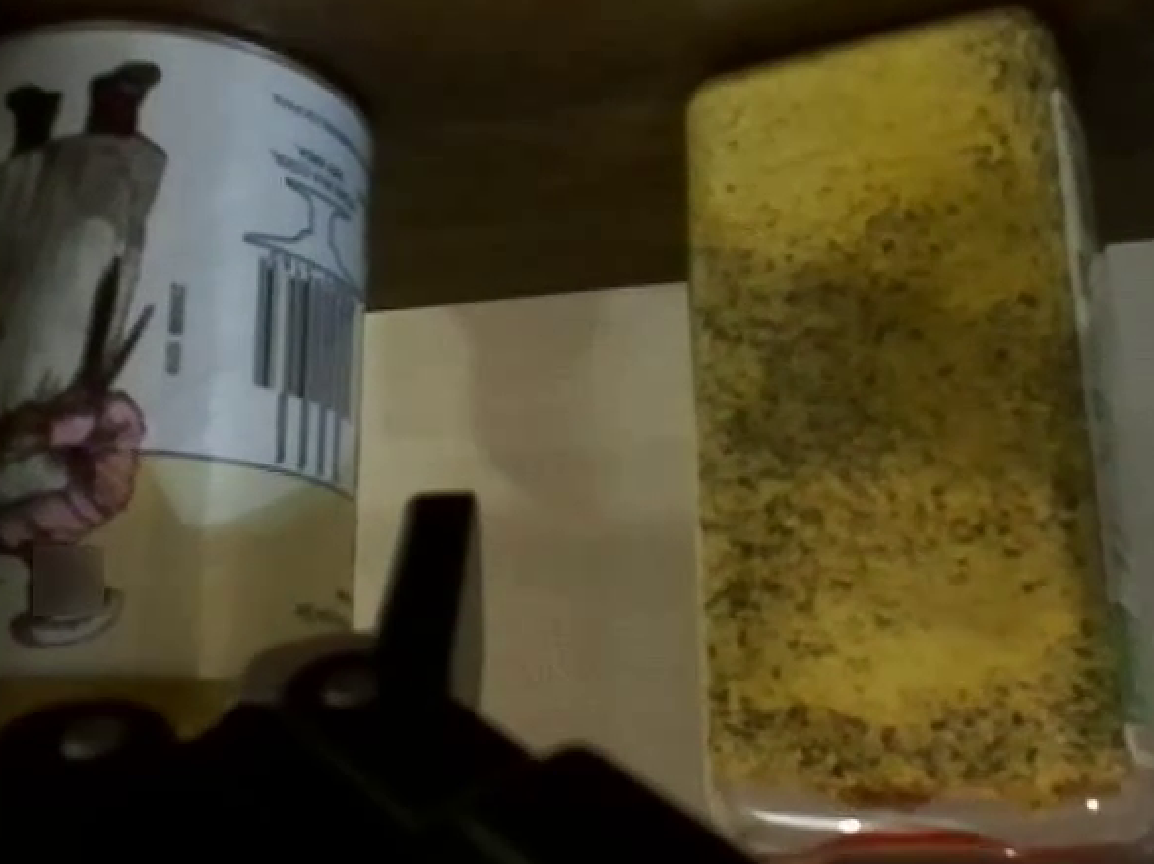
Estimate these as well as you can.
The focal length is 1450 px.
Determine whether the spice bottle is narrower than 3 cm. nope
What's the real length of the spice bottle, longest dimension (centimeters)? 11.2
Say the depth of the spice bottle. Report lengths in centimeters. 19.6
